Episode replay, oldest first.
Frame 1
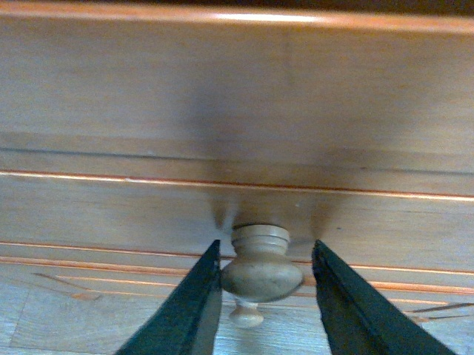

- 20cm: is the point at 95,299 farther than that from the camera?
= Yes.
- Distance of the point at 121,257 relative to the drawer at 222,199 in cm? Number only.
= 8.2
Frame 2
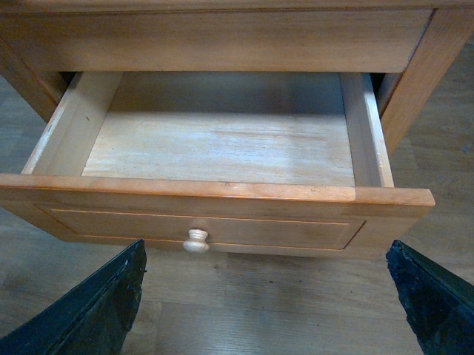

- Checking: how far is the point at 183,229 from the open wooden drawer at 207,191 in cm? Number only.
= 7.6
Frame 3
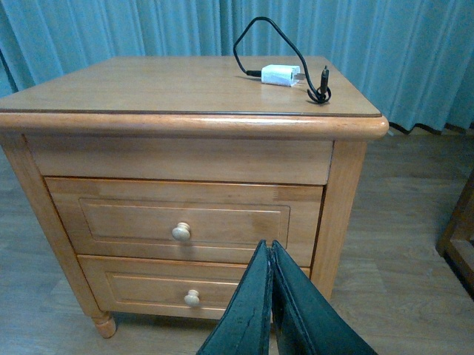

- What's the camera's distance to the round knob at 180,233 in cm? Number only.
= 39.7
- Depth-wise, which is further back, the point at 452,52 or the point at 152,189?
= point at 452,52
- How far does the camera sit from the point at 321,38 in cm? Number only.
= 131.5
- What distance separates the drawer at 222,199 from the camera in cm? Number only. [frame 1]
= 7.7
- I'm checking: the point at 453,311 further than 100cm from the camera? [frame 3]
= No.
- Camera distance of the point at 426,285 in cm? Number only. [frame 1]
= 14.2
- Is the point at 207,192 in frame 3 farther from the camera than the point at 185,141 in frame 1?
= Yes.
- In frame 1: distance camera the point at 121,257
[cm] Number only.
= 13.5
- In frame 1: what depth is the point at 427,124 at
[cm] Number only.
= 5.6
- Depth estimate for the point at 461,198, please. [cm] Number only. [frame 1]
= 6.8
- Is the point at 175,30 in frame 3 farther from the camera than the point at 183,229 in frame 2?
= Yes.
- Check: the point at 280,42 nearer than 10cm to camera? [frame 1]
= Yes.
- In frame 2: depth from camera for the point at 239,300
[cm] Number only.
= 55.8
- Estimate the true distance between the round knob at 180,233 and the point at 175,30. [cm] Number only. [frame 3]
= 120.2
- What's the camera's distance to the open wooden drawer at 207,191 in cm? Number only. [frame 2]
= 22.2
